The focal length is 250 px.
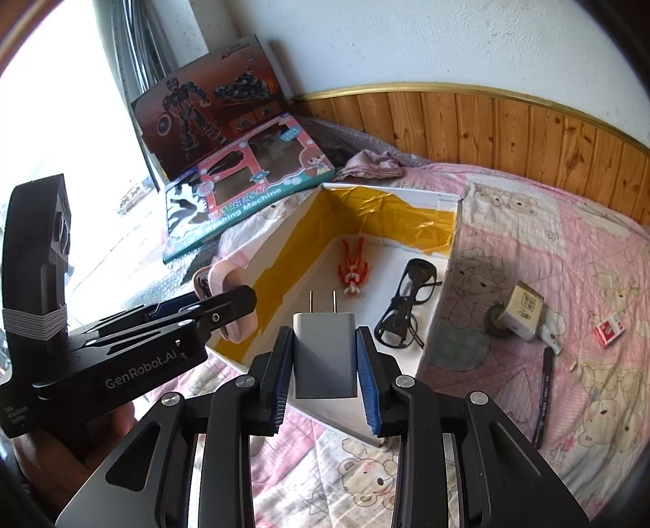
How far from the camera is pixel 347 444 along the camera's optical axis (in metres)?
0.23

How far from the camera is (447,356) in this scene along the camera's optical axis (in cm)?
27.2

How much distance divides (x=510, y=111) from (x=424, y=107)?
22.1 cm

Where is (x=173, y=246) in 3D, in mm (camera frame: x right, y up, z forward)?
(-367, 57, 544)

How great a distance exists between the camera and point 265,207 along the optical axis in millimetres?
552

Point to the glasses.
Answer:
(406,309)

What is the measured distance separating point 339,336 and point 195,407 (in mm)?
73

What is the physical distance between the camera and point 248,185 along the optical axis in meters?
0.59

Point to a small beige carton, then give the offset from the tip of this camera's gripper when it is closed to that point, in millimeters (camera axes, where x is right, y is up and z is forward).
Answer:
[524, 311], offset (259, -17, 111)

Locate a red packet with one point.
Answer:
[608, 331]

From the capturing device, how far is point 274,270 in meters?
0.35

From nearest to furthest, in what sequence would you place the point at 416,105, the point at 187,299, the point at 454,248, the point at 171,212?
the point at 187,299 < the point at 454,248 < the point at 416,105 < the point at 171,212

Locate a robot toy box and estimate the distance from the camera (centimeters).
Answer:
(207, 110), 59.2 centimeters

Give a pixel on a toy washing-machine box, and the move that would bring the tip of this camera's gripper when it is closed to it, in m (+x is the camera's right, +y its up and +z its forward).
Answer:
(244, 207), offset (-0.182, 0.180, 0.426)

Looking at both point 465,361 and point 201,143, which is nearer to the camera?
point 465,361

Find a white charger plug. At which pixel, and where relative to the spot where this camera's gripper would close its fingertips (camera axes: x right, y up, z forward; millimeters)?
[325,358], offset (1, -6, -13)

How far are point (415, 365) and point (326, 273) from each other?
0.693 ft

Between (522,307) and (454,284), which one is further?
(454,284)

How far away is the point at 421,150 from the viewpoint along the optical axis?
58.9 centimetres

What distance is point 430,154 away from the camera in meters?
0.58

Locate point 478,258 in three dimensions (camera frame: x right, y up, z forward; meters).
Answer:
(0.260, 0.018, 0.356)

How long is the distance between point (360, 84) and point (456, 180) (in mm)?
363

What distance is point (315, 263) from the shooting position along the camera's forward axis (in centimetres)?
43.1
